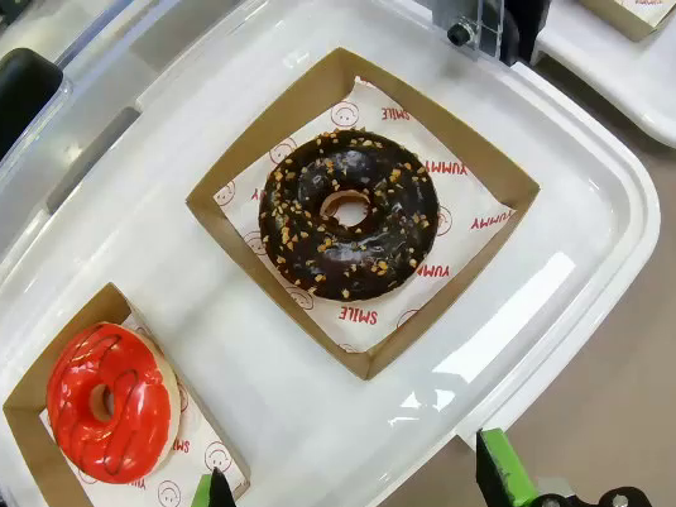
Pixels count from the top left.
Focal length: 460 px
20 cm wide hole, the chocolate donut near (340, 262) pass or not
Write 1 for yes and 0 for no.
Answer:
1
